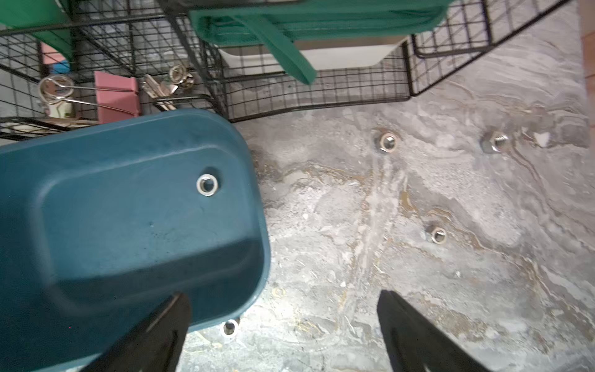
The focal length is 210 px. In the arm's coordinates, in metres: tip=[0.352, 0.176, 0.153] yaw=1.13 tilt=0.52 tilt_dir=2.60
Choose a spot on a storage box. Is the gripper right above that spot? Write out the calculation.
Storage box: pixel (129, 225)
Going straight down, the gripper lands at: (280, 238)
Offset right in the picture ≈ -0.162 m
Offset up in the picture ≈ 0.015 m
Picture right, in the arm's axes = (cos(yaw), sin(yaw)) = (cos(1.13), sin(1.13)) = (0.427, 0.904)
Picture up, in the arm's axes = (-sin(yaw), cos(yaw)) = (-0.904, 0.427)
Move = offset right × picture right + offset up × picture up = -0.162 × (0.427, 0.904) + 0.015 × (-0.904, 0.427) = (-0.083, -0.140) m
Goal = tip + move = (0.352, 0.176) + (-0.083, -0.140) = (0.269, 0.036) m
Distance to move = √((-0.083)² + (-0.140)²) = 0.163 m
Lined up (within 0.02 m)? 0.163 ≥ 0.02, so no
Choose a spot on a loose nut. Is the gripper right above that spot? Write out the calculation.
Loose nut: pixel (437, 234)
Going straight down, the gripper lands at: (280, 238)
Offset right in the picture ≈ 0.191 m
Offset up in the picture ≈ 0.001 m
Picture right, in the arm's axes = (cos(yaw), sin(yaw)) = (cos(1.13), sin(1.13)) = (0.427, 0.904)
Picture up, in the arm's axes = (-sin(yaw), cos(yaw)) = (-0.904, 0.427)
Move = offset right × picture right + offset up × picture up = 0.191 × (0.427, 0.904) + 0.001 × (-0.904, 0.427) = (0.081, 0.173) m
Goal = tip + move = (0.352, 0.176) + (0.081, 0.173) = (0.433, 0.349) m
Distance to move = √(0.081² + 0.173²) = 0.191 m
Lined up (within 0.02 m)? 0.191 ≥ 0.02, so no
